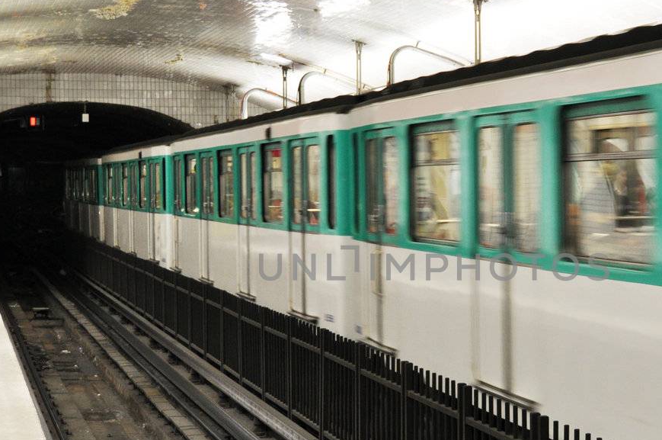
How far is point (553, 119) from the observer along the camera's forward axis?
6259 millimetres

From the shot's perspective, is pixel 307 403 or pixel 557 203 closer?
pixel 557 203

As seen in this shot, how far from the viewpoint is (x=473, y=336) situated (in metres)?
7.31

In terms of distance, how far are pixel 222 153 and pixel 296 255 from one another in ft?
12.2

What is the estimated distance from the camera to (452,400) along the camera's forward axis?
6.49 meters

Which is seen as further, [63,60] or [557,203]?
[63,60]

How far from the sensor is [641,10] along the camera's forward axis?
1532 cm

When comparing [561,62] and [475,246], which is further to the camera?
[475,246]

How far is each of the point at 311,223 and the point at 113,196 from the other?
1491 cm

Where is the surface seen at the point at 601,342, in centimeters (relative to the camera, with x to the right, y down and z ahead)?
(137, 62, 574)

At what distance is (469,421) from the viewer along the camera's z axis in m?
6.16

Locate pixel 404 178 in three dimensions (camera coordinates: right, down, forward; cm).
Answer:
(54, -30, 846)

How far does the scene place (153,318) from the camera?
18.2 m

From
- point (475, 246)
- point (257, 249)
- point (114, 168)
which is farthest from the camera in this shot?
point (114, 168)

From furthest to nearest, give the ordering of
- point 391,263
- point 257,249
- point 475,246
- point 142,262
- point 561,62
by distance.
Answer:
point 142,262 → point 257,249 → point 391,263 → point 475,246 → point 561,62

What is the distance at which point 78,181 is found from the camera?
107 ft

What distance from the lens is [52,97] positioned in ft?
102

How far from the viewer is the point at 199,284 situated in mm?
14220

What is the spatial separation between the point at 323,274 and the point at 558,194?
4.42m

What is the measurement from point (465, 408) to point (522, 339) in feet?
2.25

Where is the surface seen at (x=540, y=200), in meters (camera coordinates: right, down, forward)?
(1.18, -0.11, 6.43)

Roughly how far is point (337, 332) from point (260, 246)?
2.82m

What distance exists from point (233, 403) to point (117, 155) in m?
12.3
